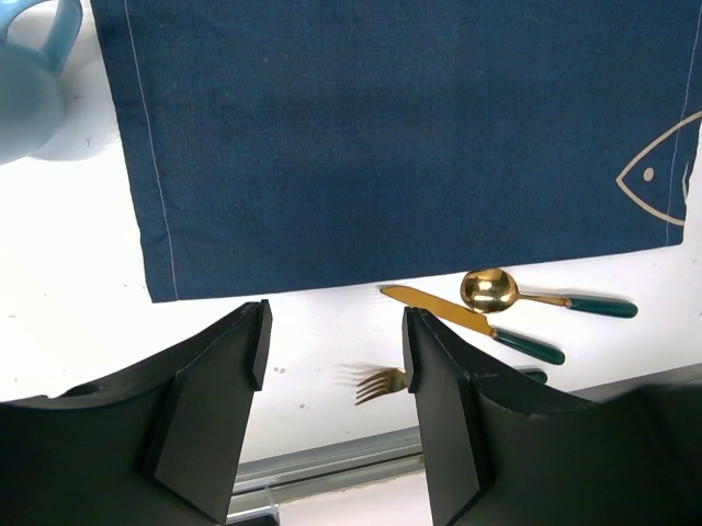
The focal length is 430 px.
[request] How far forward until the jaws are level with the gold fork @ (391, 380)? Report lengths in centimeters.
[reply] ~8.0 centimeters
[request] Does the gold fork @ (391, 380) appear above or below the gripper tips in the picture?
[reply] below
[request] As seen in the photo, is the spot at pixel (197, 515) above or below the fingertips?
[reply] below
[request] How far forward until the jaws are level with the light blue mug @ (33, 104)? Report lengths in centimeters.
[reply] ~10.9 centimeters
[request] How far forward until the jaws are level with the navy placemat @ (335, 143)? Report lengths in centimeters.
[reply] ~17.9 centimeters
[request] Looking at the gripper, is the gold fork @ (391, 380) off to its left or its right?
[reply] right
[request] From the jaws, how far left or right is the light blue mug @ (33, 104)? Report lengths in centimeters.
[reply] 14.9 centimeters left
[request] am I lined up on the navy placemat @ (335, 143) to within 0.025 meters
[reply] no
